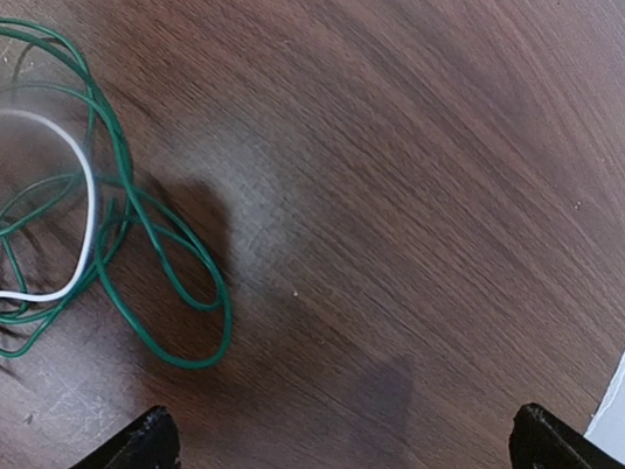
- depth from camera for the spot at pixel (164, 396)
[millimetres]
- Close to 123 mm.
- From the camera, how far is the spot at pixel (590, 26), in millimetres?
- The spot at pixel (590, 26) sits about 193 mm away.
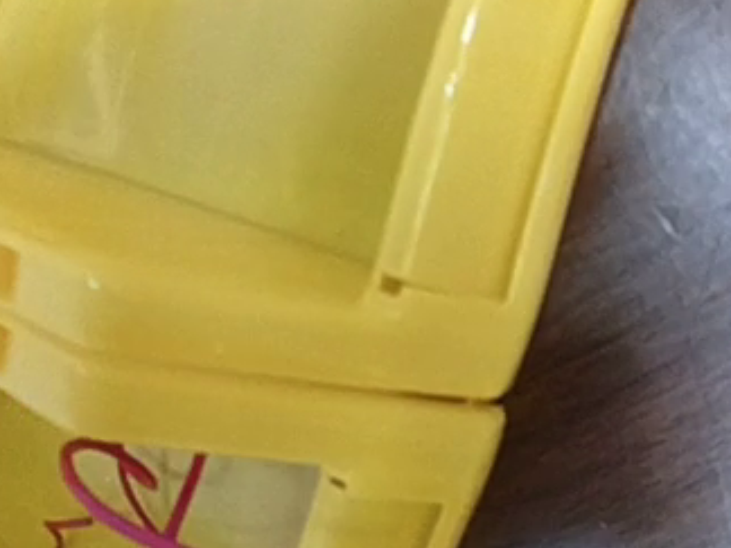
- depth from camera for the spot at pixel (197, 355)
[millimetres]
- Close to 89 mm.
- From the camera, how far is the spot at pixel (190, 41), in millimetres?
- The spot at pixel (190, 41) sits about 168 mm away.
